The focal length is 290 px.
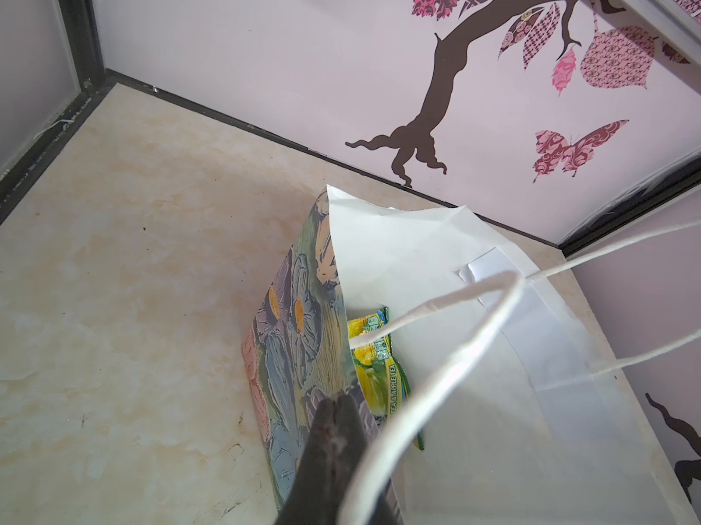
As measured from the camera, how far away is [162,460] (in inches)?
10.80

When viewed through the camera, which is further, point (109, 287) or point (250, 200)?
point (250, 200)

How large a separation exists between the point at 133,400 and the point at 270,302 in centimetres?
18.3

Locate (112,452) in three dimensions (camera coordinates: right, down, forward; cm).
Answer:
(-21.7, 16.1, 26.0)

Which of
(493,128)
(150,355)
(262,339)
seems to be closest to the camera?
(262,339)

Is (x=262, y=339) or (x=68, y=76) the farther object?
(x=68, y=76)

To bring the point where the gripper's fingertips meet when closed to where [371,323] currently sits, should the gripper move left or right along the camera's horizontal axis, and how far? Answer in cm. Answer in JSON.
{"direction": "right", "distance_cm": 2.8}

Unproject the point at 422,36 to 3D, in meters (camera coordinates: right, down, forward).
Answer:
(0.118, -0.351, 0.481)

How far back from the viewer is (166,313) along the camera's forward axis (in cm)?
33.1

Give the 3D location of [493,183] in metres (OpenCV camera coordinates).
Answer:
(0.350, -0.182, 0.739)

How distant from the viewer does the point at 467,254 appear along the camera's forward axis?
0.771 ft

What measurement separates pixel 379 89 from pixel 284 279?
468 millimetres

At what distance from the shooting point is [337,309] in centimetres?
12.9

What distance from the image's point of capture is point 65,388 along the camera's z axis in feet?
0.862

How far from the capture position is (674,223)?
72.9 cm

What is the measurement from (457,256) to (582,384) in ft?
0.361

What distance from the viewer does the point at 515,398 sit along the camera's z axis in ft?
0.788

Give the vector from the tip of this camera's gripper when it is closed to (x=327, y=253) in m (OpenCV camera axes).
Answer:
(-0.005, -0.051, 0.045)

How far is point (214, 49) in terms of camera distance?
46.0cm

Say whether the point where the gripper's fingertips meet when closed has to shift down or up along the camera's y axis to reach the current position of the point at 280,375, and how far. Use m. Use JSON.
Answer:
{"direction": "down", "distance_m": 0.032}

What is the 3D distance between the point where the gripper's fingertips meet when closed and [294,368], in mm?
100

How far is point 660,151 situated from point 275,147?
0.856m

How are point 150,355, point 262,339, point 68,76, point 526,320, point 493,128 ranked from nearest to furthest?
point 526,320 → point 262,339 → point 150,355 → point 68,76 → point 493,128

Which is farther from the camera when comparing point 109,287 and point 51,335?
point 109,287

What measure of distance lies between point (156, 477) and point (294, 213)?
35.6 cm

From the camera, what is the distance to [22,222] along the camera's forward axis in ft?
0.997

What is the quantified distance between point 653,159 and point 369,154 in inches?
26.06
